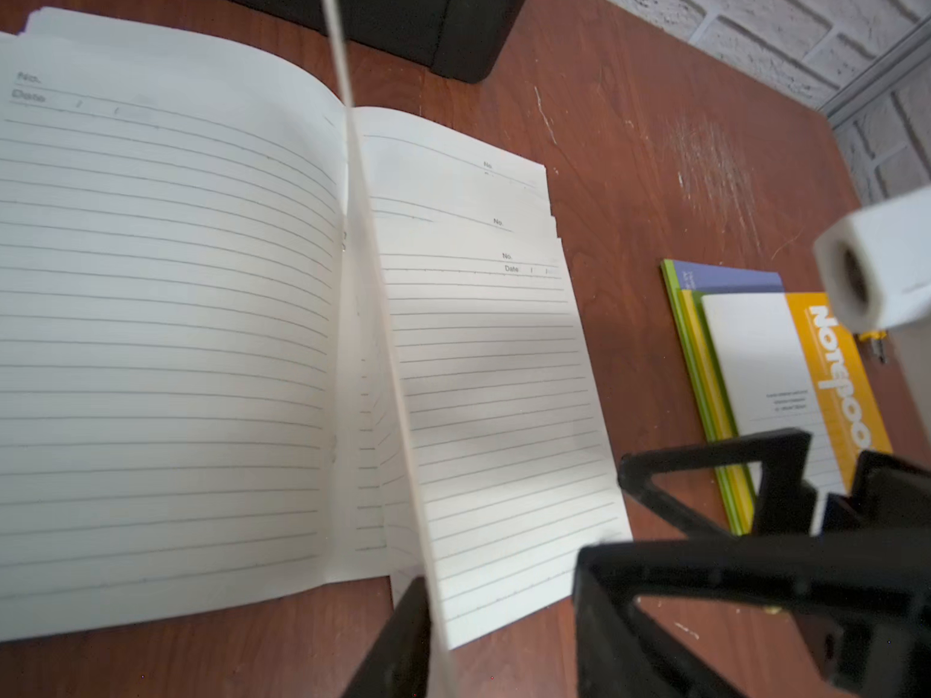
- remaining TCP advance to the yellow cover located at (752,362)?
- 208 mm
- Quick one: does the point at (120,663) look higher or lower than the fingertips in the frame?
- Lower
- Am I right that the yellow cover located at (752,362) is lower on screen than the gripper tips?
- No
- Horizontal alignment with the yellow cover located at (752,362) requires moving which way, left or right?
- Right
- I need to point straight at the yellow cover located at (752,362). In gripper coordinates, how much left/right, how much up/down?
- Right 184 mm / down 51 mm
